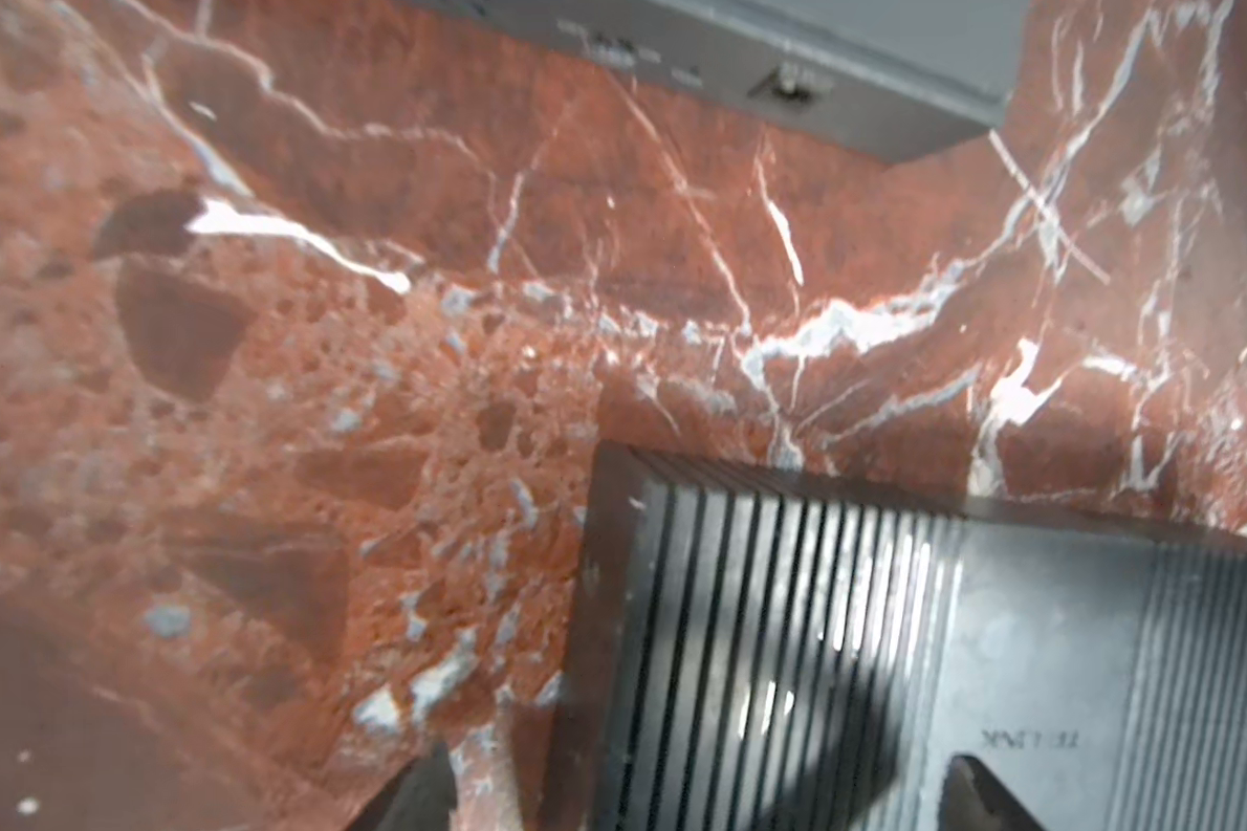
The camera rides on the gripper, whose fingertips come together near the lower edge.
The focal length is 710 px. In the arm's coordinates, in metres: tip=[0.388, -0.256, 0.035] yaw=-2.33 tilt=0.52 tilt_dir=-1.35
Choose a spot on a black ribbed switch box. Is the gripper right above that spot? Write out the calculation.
Black ribbed switch box: pixel (821, 635)
Spot straight below the gripper: (688, 803)
Gap right in the picture: about 0.018 m
Gap up in the picture: about 0.020 m
Picture right, in the arm's axes = (cos(yaw), sin(yaw)) = (cos(-2.33), sin(-2.33)) = (-0.688, -0.725)
Picture up, in the arm's axes = (-sin(yaw), cos(yaw)) = (0.725, -0.688)
Move = gap right * picture right + gap up * picture up = 0.018 * (-0.688, -0.725) + 0.020 * (0.725, -0.688) = (0.002, -0.027) m
Goal = tip + move = (0.388, -0.256) + (0.002, -0.027) = (0.390, -0.283) m
Distance to move = sqrt(0.002^2 + (-0.027)^2) = 0.027 m
Lined up (within 0.02 m)? 0.027 >= 0.02, so no
